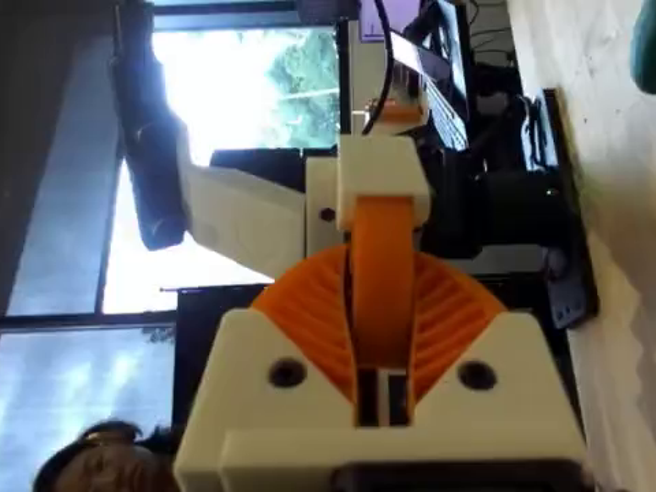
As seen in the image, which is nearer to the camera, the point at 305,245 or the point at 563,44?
the point at 305,245

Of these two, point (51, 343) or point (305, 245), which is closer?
point (305, 245)

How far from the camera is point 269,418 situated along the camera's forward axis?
3.95 inches

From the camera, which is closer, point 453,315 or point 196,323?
point 453,315

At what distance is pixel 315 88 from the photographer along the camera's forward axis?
3.06m

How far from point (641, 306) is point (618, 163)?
91 mm

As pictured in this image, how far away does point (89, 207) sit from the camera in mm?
2514

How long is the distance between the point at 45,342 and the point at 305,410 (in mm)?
2672

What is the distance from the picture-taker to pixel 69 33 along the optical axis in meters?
2.74

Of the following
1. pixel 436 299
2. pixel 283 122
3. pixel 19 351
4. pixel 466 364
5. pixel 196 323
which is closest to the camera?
pixel 466 364

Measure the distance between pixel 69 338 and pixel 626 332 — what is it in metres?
2.54

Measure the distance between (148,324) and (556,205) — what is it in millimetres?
2295

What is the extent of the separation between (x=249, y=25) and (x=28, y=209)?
1.61 meters

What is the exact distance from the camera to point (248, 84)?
3.08 metres

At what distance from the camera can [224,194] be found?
0.988 ft

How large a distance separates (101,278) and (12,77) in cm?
118.8

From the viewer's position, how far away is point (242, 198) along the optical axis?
0.30m

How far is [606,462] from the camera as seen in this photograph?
0.35 meters

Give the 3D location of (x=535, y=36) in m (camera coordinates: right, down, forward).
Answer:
(0.189, -0.192, 0.441)

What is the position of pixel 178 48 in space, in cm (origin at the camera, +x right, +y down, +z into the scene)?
(-91.2, -121.4, 313.1)

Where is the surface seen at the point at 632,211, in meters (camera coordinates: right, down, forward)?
(0.187, -0.021, 0.293)

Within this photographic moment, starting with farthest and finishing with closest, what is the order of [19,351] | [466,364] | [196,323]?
[19,351] > [196,323] > [466,364]

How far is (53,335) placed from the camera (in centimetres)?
241.3
